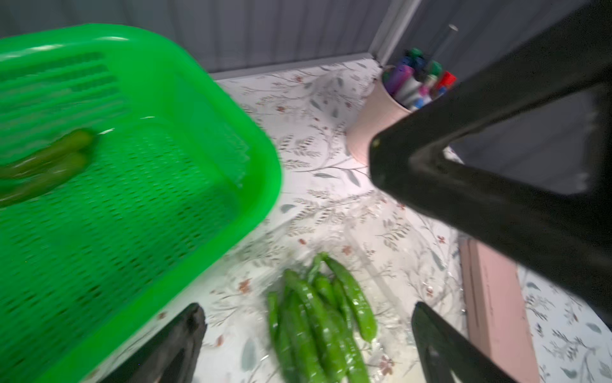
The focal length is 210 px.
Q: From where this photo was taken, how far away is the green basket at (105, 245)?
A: 22.0 cm
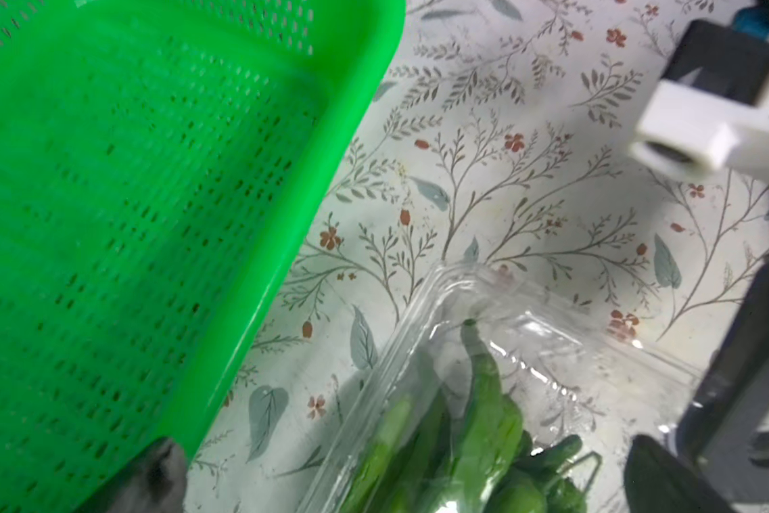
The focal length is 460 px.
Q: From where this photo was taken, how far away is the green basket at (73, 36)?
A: 30.4 cm
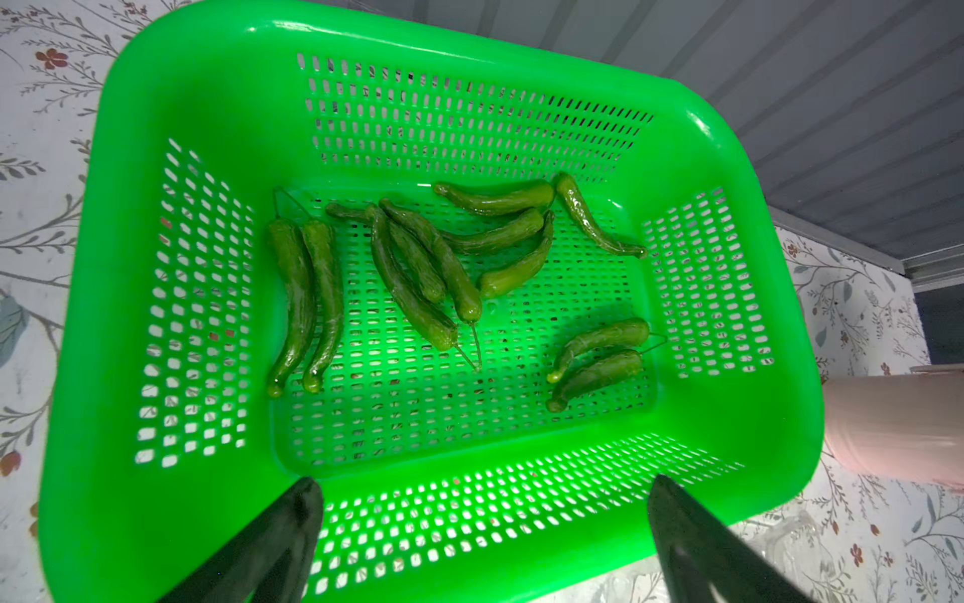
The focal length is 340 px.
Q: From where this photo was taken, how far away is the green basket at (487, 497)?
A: 18.6 cm
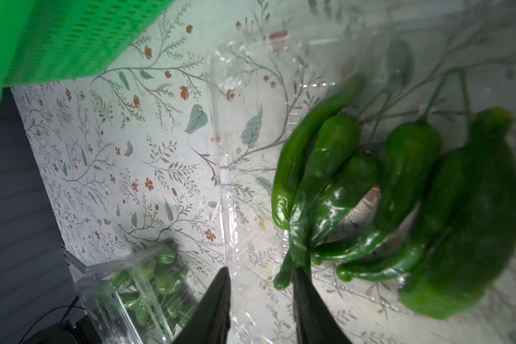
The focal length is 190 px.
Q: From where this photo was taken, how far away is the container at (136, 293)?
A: 21.8 cm
